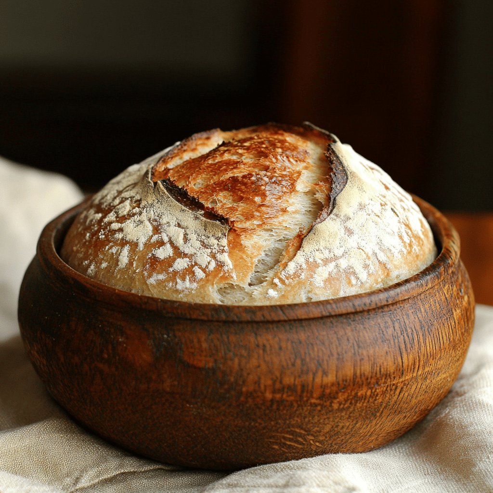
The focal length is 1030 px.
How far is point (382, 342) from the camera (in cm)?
56.8
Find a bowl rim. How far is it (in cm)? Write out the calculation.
Pixel: (254, 312)
Endpoints: (41, 265), (452, 268)
Apparent span = √((452 - 41)² + (268 - 265)²) = 411 px
Real span ≈ 22.8 cm
Depth = focal length × real span / apparent span = 1030 × 22.8 / 411 = 57.1 cm
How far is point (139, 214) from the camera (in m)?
0.614
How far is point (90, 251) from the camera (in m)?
0.619
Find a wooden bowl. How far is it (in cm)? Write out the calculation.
Pixel: (246, 360)
Endpoints: (32, 363), (464, 356)
Apparent span = √((464 - 32)² + (363 - 356)²) = 432 px
Real span ≈ 23.9 cm
Depth = focal length × real span / apparent span = 1030 × 23.9 / 432 = 57.0 cm
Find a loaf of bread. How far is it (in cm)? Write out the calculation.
Pixel: (250, 221)
Endpoints: (69, 229), (421, 218)
Apparent span = √((421 - 69)² + (229 - 218)²) = 352 px
Real span ≈ 20.8 cm
Depth = focal length × real span / apparent span = 1030 × 20.8 / 352 = 60.9 cm
